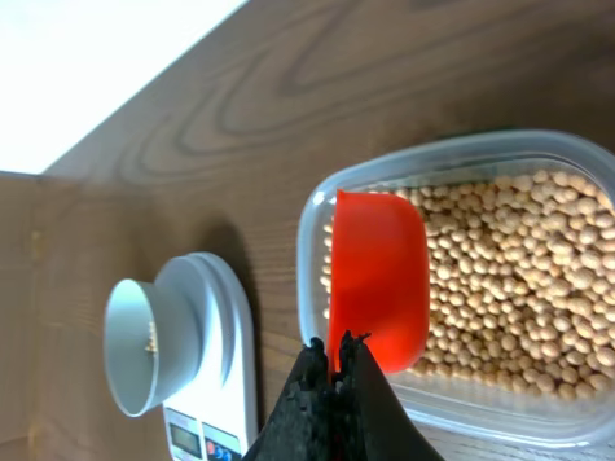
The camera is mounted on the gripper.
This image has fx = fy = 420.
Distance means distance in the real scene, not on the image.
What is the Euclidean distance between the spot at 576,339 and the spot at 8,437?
117.6 centimeters

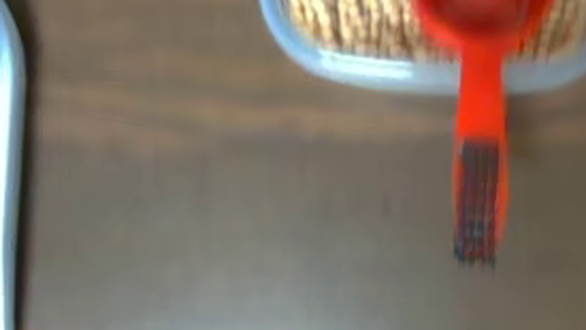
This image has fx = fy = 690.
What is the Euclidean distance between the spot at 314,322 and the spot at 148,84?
15.3 centimeters

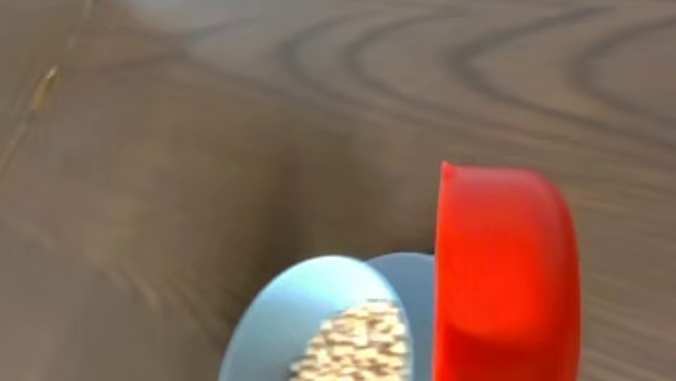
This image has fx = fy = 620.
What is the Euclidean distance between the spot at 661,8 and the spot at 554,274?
28.3 centimeters

